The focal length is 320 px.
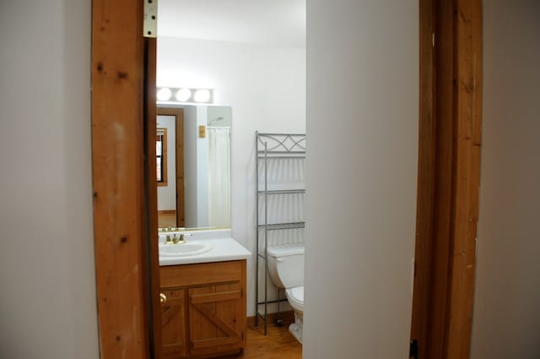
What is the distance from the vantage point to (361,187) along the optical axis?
1.36m

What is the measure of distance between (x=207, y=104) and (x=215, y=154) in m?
0.46

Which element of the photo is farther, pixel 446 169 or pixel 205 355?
pixel 205 355

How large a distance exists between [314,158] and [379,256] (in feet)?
2.06

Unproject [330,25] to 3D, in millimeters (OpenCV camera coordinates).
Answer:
(292, -744, 1551)

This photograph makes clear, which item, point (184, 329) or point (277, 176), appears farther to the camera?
point (277, 176)

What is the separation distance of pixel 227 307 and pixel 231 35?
2.25 meters

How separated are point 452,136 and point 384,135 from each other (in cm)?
39

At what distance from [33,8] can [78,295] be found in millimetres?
587

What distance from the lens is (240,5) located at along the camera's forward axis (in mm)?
2160

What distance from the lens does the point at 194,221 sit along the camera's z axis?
2.90m

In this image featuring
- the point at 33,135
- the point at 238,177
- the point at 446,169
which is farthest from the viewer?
the point at 238,177

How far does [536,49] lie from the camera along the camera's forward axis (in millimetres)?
909

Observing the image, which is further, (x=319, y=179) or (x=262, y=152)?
(x=262, y=152)

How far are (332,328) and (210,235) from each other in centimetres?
161

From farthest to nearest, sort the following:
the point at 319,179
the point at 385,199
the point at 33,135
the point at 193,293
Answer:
1. the point at 193,293
2. the point at 319,179
3. the point at 385,199
4. the point at 33,135

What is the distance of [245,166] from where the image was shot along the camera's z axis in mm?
3057

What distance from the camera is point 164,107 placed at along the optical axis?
9.23 feet

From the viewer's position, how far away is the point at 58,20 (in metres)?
0.64

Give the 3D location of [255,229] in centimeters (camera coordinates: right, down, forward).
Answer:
(-14, 48, 311)

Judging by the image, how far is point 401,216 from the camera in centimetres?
118

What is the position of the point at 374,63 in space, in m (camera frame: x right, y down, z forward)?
(0.42, -0.46, 1.28)

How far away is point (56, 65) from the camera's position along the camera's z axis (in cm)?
64
